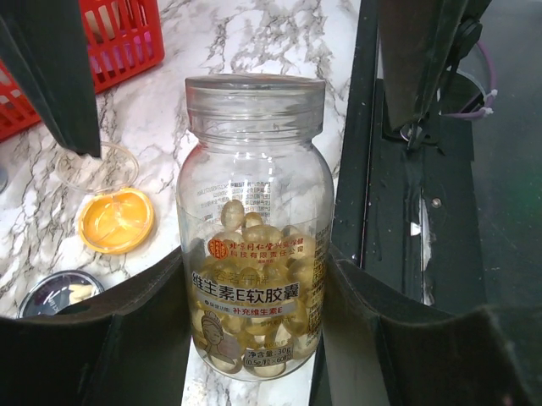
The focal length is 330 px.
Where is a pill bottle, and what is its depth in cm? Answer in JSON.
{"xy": [255, 185], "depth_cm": 8.9}
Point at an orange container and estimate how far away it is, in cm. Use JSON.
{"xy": [123, 31], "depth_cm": 39.0}
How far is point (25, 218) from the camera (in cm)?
35.4
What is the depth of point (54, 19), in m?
0.08
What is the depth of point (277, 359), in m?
0.11
